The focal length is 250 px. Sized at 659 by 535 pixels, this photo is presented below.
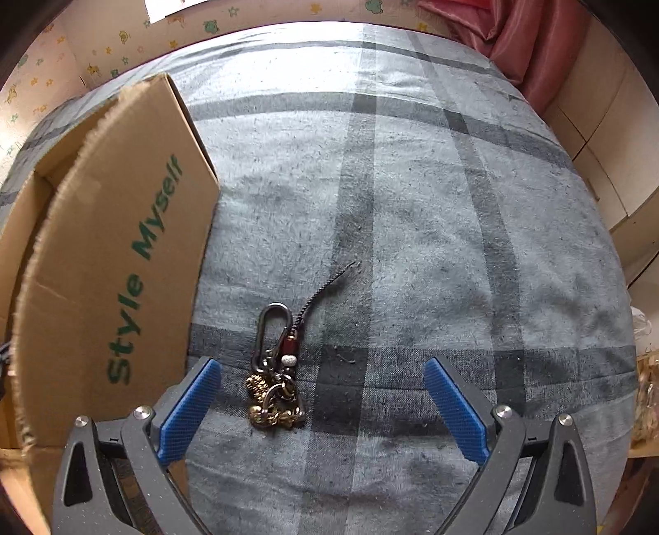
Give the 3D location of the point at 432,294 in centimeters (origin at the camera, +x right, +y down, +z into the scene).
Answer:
(6.9, 0.6, 15.3)

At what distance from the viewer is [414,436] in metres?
0.121

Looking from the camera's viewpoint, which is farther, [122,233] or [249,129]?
[249,129]

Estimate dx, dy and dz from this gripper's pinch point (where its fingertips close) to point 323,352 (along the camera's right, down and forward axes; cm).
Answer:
(-0.2, 0.3, 1.7)

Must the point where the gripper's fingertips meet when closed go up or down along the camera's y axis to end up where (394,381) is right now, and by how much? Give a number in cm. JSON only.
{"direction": "down", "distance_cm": 1.9}

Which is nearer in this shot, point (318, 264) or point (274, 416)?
point (274, 416)

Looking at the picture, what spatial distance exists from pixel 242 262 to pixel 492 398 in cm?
19.1

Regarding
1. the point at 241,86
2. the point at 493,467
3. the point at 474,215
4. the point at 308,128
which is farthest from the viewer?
the point at 241,86

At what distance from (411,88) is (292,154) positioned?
23.3 centimetres

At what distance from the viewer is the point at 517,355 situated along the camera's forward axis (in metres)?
0.133

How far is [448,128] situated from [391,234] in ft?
0.611

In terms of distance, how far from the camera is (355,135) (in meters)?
0.219

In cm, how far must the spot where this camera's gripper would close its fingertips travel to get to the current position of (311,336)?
2.3

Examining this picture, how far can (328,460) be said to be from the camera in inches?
4.73

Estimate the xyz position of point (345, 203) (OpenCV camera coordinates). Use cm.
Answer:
(1.6, -6.2, 18.4)

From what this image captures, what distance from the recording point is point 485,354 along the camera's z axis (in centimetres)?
13.6

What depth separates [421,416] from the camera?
4.95 inches

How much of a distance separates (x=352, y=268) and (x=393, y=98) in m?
0.254

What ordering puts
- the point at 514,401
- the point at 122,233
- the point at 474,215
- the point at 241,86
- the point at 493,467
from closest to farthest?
the point at 493,467, the point at 122,233, the point at 514,401, the point at 474,215, the point at 241,86

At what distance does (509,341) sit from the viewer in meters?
0.138

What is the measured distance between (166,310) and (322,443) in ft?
0.383

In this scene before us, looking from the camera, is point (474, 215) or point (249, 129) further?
point (249, 129)

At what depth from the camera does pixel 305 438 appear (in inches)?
5.05

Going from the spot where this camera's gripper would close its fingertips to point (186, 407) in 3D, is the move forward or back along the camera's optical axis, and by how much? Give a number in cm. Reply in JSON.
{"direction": "back", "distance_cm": 5.4}

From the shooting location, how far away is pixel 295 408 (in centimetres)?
13.5

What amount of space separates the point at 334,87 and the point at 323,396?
1.162 ft

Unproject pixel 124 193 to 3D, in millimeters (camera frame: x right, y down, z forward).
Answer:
(-92, -42, 84)
